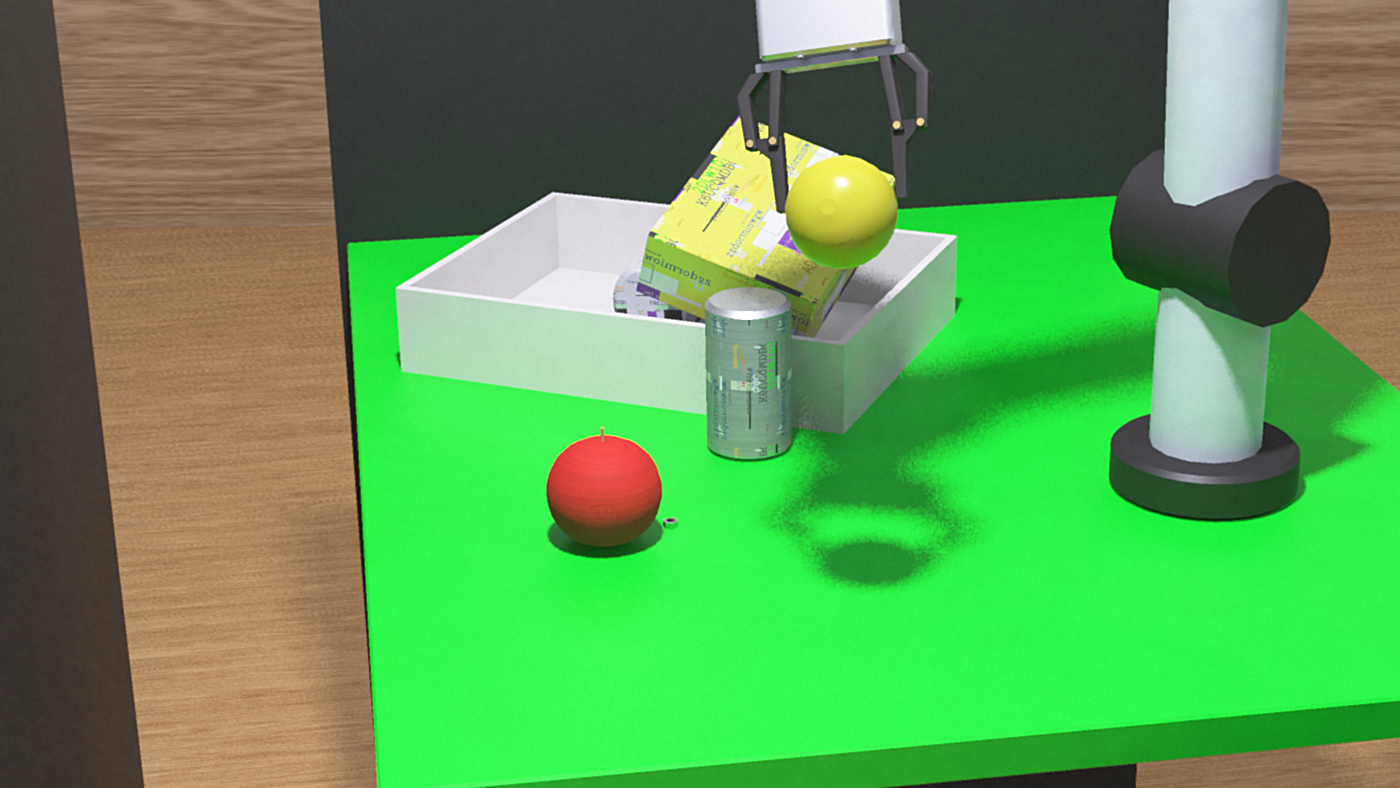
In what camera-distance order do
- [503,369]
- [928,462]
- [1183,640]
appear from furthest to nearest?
[503,369] → [928,462] → [1183,640]

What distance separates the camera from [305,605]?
359.1 centimetres

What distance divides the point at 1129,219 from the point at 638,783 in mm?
577

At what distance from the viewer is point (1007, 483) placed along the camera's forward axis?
1762 millimetres

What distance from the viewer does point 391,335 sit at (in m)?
2.09

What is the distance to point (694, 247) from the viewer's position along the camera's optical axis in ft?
6.14

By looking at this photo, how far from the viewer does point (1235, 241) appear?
5.272 feet

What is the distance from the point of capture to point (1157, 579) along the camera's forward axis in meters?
1.61

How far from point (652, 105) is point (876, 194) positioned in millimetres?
934

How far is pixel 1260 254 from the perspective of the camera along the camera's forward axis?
1.63 metres

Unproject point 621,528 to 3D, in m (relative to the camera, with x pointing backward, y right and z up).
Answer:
(-1.636, -0.055, -0.094)

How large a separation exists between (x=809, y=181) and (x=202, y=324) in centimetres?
352.9

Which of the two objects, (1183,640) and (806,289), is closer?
(1183,640)

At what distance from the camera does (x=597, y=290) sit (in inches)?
86.03

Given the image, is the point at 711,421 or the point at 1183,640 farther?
the point at 711,421

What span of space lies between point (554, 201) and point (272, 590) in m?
1.59

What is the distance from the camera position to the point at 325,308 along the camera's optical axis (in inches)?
192.09

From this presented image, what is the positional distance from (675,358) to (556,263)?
0.38 m

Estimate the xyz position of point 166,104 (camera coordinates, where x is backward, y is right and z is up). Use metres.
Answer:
(-5.321, -1.211, 0.657)

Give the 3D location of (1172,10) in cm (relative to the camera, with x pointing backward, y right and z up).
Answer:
(-161.3, 32.5, 26.4)

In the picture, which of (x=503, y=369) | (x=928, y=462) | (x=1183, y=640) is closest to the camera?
(x=1183, y=640)

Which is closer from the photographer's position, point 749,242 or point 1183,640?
point 1183,640

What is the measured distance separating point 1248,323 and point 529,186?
898mm
